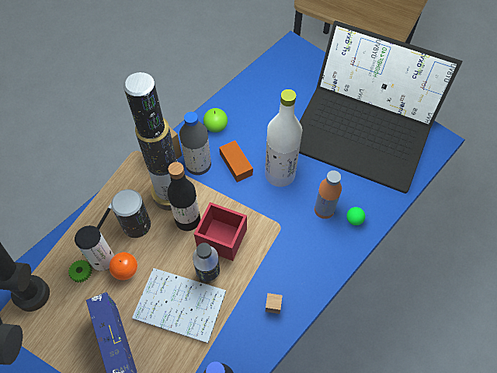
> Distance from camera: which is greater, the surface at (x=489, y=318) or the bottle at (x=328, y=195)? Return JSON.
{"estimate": "surface at (x=489, y=318)"}
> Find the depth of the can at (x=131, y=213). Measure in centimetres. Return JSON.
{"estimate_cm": 107.5}
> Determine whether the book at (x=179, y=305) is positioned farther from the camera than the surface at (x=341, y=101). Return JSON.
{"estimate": false}
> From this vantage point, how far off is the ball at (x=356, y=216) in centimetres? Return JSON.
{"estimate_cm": 116.2}
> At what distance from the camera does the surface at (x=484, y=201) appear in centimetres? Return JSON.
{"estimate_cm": 200.6}
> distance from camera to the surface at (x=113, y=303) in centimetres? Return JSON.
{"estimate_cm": 106.5}
